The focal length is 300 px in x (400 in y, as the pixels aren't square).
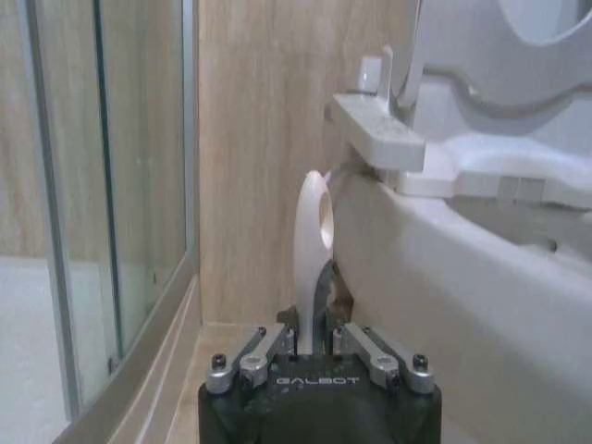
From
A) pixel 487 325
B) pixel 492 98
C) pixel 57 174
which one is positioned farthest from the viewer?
pixel 492 98

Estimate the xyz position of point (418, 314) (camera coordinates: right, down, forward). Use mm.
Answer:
(154, 88, 394)

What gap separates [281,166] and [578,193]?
2.106ft

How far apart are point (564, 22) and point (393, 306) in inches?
18.91

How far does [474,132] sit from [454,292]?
11.69 inches

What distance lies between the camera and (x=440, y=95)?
0.498 meters

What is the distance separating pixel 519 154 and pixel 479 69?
141 mm

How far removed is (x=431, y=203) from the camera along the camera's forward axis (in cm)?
44.3

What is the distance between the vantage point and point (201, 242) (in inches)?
34.99

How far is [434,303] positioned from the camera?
364 mm

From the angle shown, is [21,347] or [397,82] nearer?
[397,82]

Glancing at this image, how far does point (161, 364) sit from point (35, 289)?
16.67 inches

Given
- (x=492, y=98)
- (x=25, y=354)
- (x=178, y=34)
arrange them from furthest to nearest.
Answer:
1. (x=178, y=34)
2. (x=25, y=354)
3. (x=492, y=98)

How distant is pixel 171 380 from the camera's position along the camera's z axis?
0.657 meters

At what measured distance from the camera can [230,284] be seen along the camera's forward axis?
90.8 cm

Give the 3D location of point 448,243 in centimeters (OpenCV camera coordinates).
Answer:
(17.0, 1.6, 34.7)

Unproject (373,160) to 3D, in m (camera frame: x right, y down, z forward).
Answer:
(0.080, -0.054, 0.337)

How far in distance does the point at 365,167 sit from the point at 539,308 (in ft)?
1.188

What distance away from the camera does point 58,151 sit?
1.168 feet

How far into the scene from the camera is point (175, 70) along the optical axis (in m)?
0.792

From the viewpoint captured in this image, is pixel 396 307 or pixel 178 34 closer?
pixel 396 307

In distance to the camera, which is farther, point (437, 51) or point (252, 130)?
point (252, 130)

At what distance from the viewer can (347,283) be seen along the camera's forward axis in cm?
66.0
